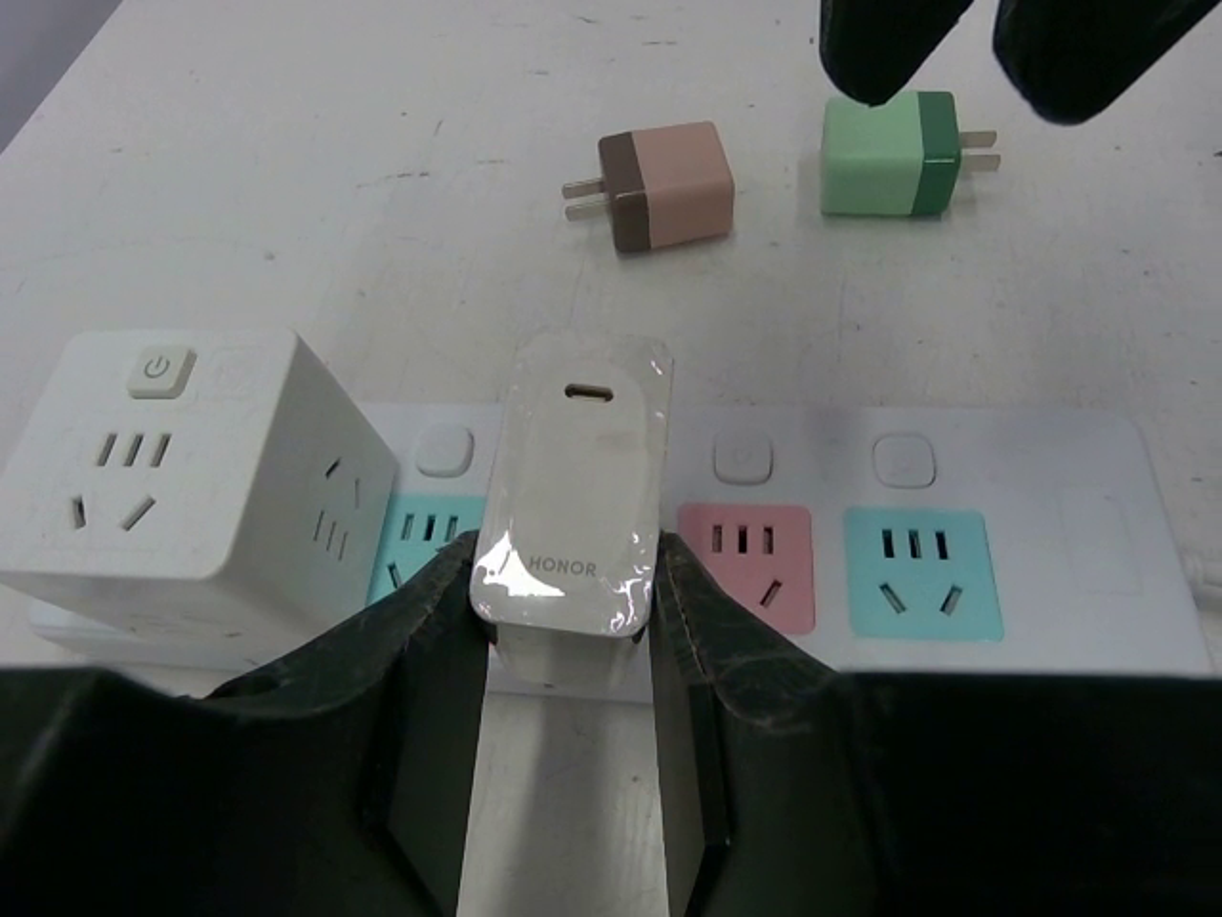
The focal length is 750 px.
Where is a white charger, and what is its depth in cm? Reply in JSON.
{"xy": [566, 554], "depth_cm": 11.8}
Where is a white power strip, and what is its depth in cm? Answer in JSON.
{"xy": [1093, 591], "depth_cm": 17.2}
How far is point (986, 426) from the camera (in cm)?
19.7
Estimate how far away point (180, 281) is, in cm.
31.2
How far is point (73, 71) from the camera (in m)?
0.411
